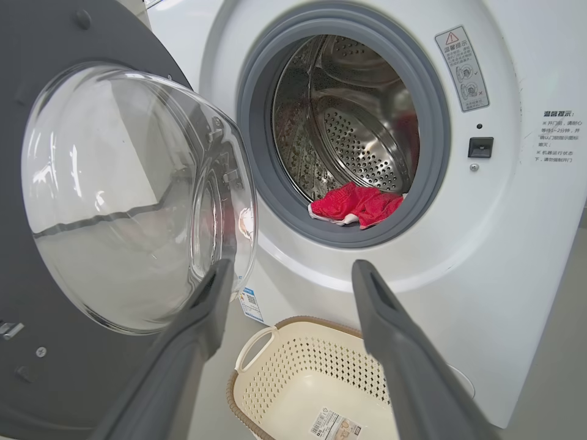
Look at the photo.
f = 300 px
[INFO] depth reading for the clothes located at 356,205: 553mm
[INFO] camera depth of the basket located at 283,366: 609mm
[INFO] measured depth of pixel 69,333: 229mm
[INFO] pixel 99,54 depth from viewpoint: 301mm
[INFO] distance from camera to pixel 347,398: 577mm
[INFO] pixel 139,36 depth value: 364mm
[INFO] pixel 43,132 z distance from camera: 229mm
